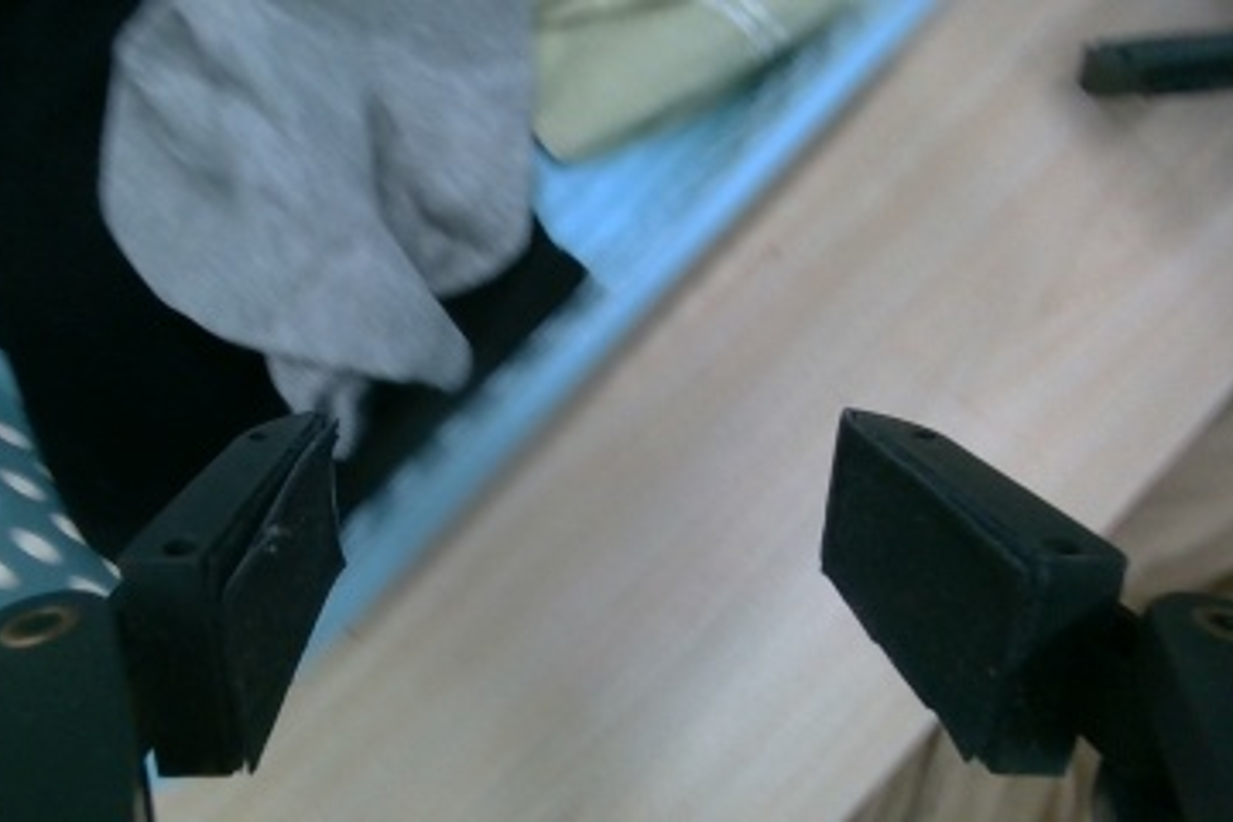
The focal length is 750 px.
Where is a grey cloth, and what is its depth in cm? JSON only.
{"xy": [316, 138], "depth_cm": 17.0}
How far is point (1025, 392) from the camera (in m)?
0.25
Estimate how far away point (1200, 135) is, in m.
0.26
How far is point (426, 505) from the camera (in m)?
0.13
